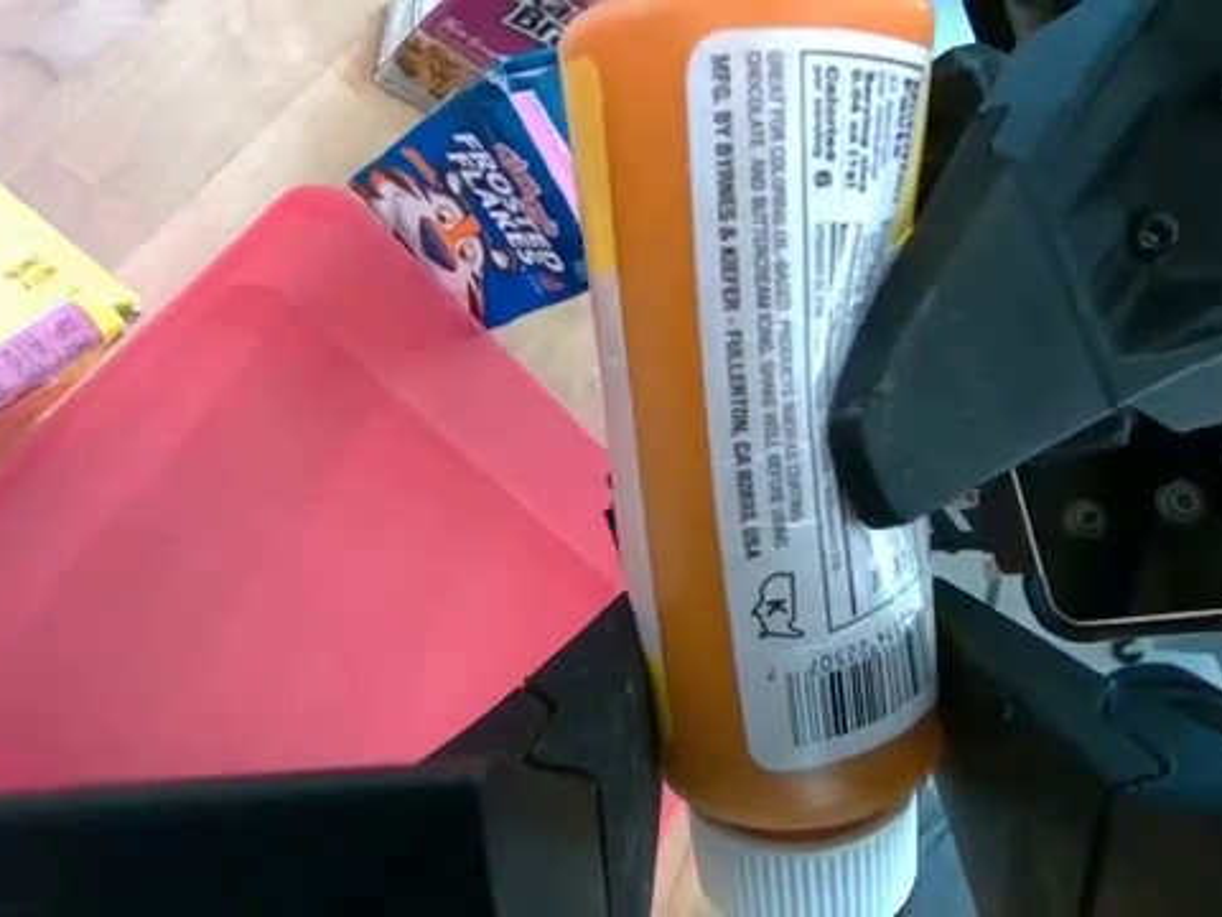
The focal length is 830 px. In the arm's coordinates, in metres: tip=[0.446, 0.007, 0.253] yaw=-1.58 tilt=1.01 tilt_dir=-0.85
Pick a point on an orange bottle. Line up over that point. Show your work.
Orange bottle: pixel (747, 100)
Going straight down, the gripper lands at: (157, 649)
Error right in the picture ≈ -0.049 m, after correcting for the viewing angle (in raw pixels, the point is right of the landing spot)
Error up in the picture ≈ 0.033 m
Picture right, in the arm's axes = (cos(yaw), sin(yaw)) = (cos(-1.58), sin(-1.58)) = (-0.009, -1.000)
Picture up, in the arm's axes = (-sin(yaw), cos(yaw)) = (1.000, -0.009)
Move = error right × picture right + error up × picture up = -0.049 × (-0.009, -1.000) + 0.033 × (1.000, -0.009) = (0.033, 0.049) m
Goal = tip + move = (0.446, 0.007) + (0.033, 0.049) = (0.479, 0.056) m
Distance to move = √(0.033² + 0.049²) = 0.059 m
Lined up already (within 0.02 m)? 0.059 ≥ 0.02, so no
